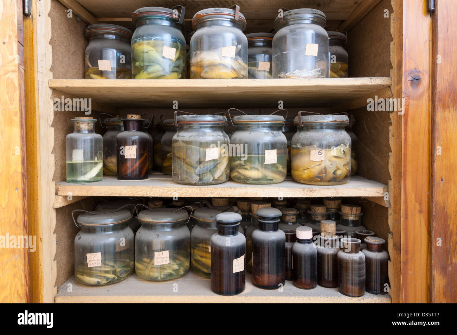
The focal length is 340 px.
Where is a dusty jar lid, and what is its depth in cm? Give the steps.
Location: (103, 217)
Edges: (76, 220), (131, 214)
Size in the image = √((131 - 76)² + (220 - 214)²) = 55 px
Real size ≈ 10.8 cm
Distance from the camera = focal length × real size / size in the image = 340 × 10.8 / 55 = 66.8 cm
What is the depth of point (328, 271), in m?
0.645
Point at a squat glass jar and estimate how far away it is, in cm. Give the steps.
Location: (103, 247)
Edges: (100, 284), (107, 210)
Size in the image = √((107 - 100)² + (284 - 210)²) = 74 px
Real size ≈ 14.7 cm
Distance from the camera = focal length × real size / size in the image = 340 × 14.7 / 74 = 67.5 cm
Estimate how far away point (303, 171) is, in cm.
63.9
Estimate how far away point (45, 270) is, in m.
0.600
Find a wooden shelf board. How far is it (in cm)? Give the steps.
Location: (219, 91)
Edges: (54, 88), (388, 85)
Size in the image = √((388 - 54)² + (88 - 85)²) = 334 px
Real size ≈ 63.7 cm
Distance from the camera = focal length × real size / size in the image = 340 × 63.7 / 334 = 64.8 cm
